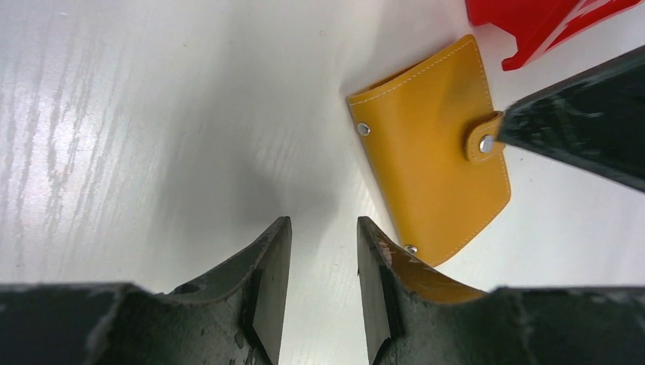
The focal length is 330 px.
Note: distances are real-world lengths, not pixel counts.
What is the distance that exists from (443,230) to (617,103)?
102 mm

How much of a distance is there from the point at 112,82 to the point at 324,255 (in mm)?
116

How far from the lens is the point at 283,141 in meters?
0.147

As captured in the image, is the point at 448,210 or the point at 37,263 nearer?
the point at 37,263

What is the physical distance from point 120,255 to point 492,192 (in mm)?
188

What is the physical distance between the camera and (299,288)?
0.164 meters

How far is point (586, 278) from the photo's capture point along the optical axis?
295 mm

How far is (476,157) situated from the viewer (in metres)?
0.174

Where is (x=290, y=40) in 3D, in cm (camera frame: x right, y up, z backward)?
(-1.6, 6.1, -14.0)

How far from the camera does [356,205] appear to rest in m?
0.170

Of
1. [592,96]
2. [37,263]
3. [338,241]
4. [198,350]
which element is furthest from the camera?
[338,241]

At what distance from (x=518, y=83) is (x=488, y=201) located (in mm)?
81

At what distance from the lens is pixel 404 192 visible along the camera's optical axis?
16.4cm

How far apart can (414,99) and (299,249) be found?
9.0 centimetres

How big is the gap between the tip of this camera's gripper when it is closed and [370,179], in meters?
0.038

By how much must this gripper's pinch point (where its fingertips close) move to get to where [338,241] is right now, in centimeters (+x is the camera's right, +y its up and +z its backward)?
(0.8, -1.1, -2.0)

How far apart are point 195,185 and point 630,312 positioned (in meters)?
0.133

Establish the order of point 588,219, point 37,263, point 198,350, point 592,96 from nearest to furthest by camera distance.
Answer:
point 198,350, point 592,96, point 37,263, point 588,219

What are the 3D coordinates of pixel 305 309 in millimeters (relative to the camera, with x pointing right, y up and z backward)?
(-11, -64, -168)

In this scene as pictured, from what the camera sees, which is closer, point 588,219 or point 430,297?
point 430,297

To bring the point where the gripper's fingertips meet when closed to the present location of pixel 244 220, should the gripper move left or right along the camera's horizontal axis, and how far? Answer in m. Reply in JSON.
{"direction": "left", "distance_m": 0.035}

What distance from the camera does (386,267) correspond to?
86 millimetres

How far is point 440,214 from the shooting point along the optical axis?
176 mm

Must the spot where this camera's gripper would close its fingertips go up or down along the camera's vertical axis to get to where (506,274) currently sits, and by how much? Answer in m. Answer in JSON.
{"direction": "down", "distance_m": 0.048}

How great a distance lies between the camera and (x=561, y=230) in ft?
0.860

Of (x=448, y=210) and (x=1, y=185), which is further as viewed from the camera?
(x=448, y=210)

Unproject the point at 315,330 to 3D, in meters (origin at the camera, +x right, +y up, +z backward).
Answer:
(-0.007, -0.078, -0.173)
